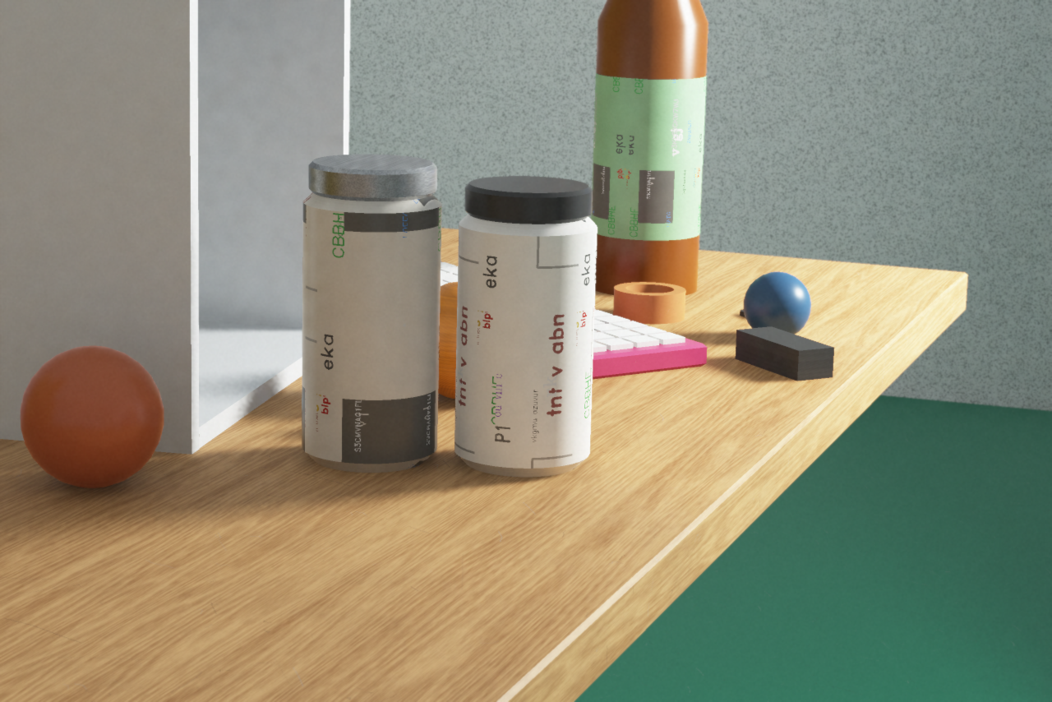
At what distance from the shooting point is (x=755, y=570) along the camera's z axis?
341.3 centimetres

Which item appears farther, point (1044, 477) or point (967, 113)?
point (967, 113)

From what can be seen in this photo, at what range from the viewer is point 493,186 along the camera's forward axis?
44.40 inches

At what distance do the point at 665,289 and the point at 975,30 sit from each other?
9.726 ft

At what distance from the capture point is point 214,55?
1.400 meters

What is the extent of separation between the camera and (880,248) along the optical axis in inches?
176.98

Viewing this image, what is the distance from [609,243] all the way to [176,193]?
52.1cm

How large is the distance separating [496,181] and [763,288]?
1.177ft

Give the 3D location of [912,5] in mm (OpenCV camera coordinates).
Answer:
(727, -650, 4388)

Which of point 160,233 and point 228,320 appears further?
point 228,320

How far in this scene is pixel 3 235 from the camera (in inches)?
45.78

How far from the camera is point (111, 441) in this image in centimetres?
106.9

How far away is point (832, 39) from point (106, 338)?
11.245ft

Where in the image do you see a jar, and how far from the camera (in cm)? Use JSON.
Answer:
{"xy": [371, 312], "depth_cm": 111.7}

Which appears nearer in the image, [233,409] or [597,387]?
[233,409]

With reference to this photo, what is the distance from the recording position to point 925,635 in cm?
315.0

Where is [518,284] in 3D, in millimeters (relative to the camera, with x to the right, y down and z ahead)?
(-4, -32, 1114)

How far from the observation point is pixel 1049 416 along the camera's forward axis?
4.413 m
